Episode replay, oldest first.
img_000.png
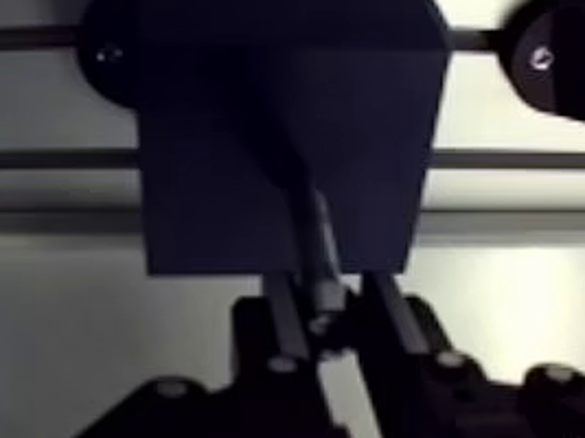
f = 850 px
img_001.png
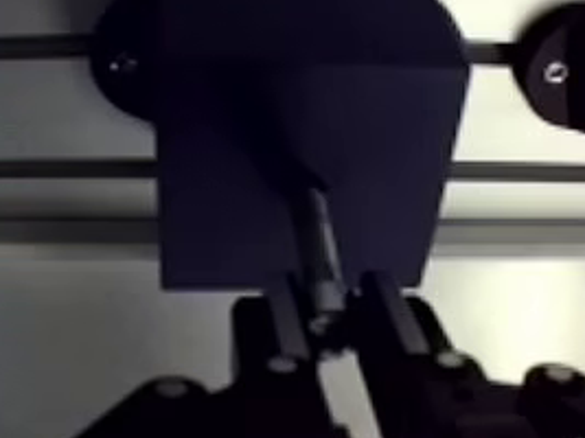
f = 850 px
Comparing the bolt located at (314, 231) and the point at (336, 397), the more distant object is the point at (336, 397).
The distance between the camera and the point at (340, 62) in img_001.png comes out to 193 mm.
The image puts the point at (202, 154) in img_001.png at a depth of 203 mm.
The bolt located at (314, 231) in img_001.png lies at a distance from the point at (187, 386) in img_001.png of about 72 mm.
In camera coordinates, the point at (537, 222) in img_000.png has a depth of 328 mm.
